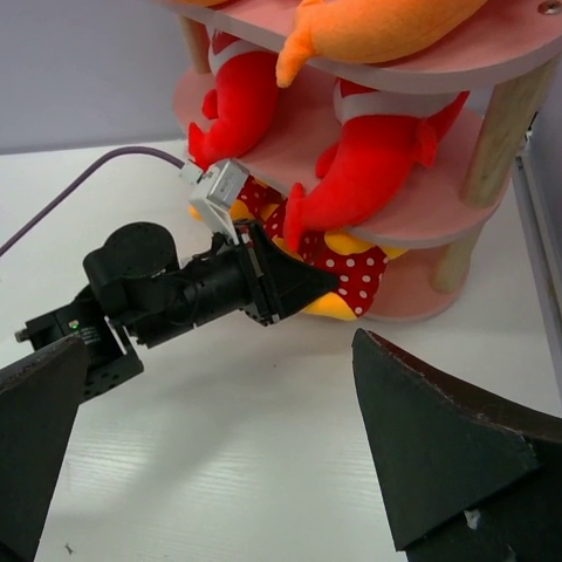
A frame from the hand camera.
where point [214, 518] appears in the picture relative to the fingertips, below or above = below
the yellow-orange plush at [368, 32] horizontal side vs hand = right
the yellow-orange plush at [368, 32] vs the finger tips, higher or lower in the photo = higher
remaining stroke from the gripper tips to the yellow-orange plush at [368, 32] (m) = 0.17
